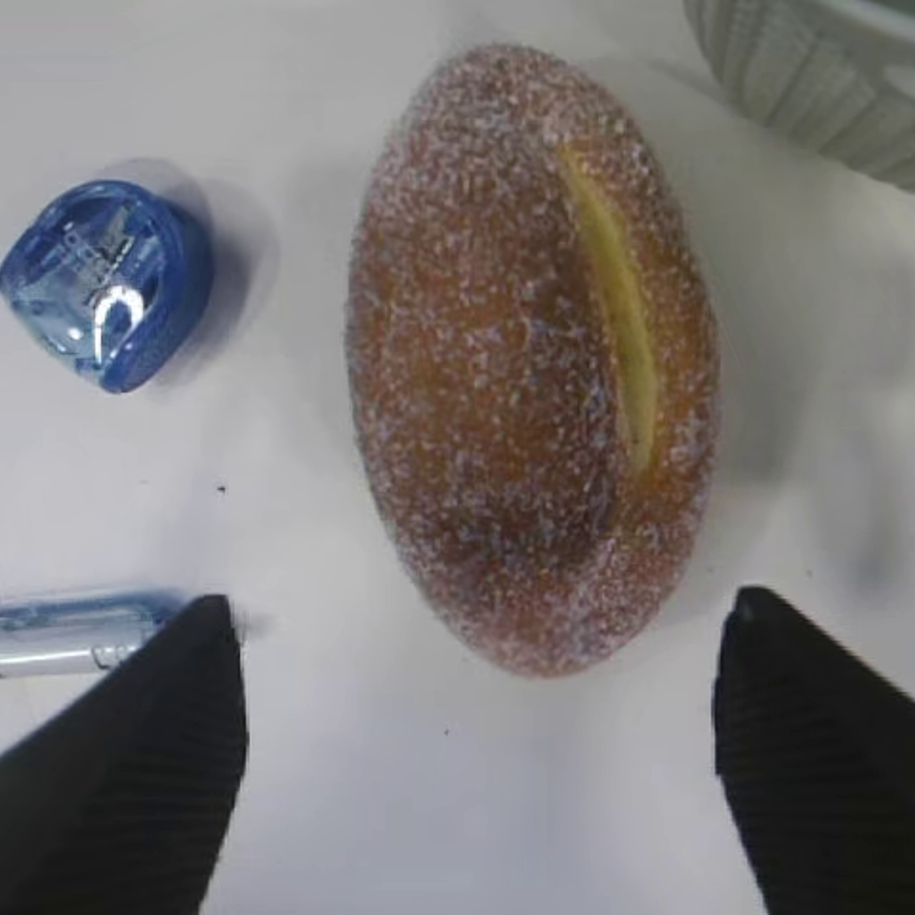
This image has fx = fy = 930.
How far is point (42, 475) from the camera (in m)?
0.214
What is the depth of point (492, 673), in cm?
20.2
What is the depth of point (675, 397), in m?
0.145
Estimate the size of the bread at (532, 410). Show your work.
Physical span ~ 10.9 cm
Edges: (532, 50), (532, 673)
Span in pixels = 673 - 50 = 623 px
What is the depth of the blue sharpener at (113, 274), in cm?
19.5
